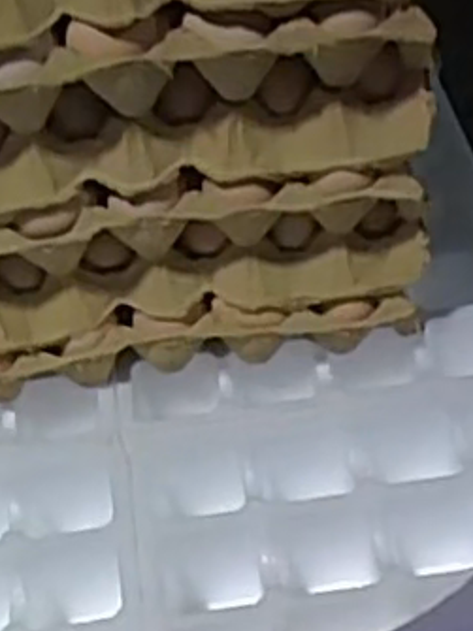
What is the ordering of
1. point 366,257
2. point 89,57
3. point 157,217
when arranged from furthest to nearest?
1. point 366,257
2. point 157,217
3. point 89,57

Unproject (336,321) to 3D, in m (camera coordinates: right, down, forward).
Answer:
(0.056, 0.004, 0.639)

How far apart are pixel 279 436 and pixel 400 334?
0.10 m

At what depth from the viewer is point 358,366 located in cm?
66.6

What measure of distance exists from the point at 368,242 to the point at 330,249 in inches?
0.98

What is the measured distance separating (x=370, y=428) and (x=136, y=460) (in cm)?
13.1

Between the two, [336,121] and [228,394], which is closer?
[336,121]

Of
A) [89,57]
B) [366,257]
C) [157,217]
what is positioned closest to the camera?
[89,57]

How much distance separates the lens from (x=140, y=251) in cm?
59.7

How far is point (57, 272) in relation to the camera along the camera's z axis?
60.1 cm

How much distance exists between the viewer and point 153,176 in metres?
0.56

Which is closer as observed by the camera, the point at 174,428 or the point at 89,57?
the point at 89,57

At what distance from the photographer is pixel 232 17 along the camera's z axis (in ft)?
1.66

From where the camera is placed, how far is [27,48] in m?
0.49

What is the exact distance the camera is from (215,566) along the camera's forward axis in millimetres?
586

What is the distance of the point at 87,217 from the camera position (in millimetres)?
565

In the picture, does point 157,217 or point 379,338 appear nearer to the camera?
point 157,217

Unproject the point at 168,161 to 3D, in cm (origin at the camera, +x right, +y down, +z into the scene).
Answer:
(-3.4, -7.6, 56.5)

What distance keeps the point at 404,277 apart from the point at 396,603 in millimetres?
185

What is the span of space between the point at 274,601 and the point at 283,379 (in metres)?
0.17

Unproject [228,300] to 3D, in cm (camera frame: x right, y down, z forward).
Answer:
(-0.4, -0.8, 62.4)

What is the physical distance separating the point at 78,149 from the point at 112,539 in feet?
0.64

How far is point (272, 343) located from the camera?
644mm
